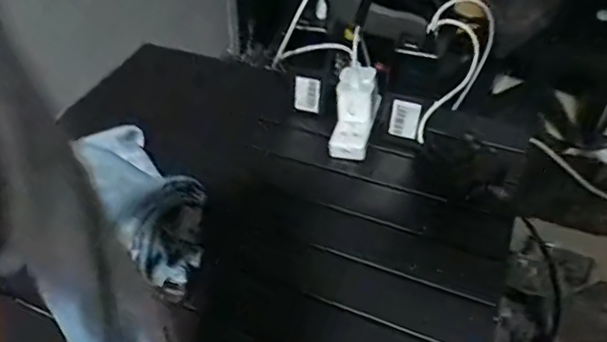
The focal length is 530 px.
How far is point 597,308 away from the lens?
38.95 inches

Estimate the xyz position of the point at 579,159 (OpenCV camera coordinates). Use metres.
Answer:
(0.613, -0.026, 1.258)

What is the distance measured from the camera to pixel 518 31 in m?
1.243

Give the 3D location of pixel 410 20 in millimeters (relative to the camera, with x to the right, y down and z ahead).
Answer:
(237, -338, 1219)

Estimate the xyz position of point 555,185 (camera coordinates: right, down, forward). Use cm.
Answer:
(54.0, 3.0, 120.9)

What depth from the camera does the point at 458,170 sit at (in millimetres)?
662

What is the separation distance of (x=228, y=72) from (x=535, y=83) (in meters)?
0.995

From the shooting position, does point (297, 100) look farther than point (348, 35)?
No

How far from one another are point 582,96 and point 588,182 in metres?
0.368

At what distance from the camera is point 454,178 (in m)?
0.671

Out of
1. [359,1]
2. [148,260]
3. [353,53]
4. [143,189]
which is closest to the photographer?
[148,260]

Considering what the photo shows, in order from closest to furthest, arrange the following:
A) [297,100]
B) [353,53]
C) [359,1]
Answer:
[353,53] < [297,100] < [359,1]

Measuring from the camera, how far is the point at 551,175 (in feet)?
3.985

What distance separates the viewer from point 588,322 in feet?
3.180

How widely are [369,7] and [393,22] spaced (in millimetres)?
69

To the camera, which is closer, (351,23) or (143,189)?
(143,189)

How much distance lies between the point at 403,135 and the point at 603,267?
724 mm

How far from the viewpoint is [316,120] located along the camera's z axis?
2.317 feet

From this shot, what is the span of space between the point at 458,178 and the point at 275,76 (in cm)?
26.5

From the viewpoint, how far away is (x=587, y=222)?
1182 millimetres

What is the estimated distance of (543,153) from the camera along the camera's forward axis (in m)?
1.233

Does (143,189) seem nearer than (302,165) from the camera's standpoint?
Yes

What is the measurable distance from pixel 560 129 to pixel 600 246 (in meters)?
0.314
